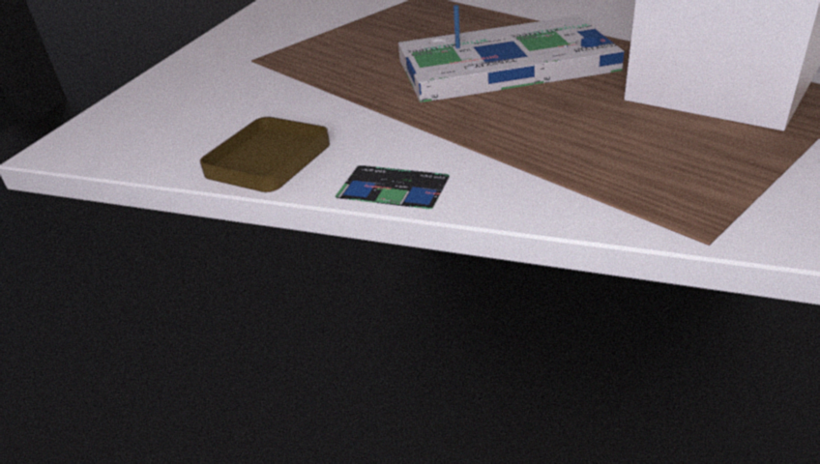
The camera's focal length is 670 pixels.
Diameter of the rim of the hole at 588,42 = 2.9 cm
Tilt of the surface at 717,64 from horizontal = 90 deg
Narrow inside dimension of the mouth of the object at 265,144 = 8.0 cm
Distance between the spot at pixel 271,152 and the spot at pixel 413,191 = 15.8 cm
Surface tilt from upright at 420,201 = 90 deg
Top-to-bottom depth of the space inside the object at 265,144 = 1.3 cm
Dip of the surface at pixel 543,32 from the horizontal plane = 0 deg
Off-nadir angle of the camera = 54 deg
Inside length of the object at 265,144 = 9.4 cm
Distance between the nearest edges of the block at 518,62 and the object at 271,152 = 11.1 cm
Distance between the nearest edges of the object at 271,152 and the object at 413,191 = 4.5 cm
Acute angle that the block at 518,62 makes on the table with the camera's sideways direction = 11 deg
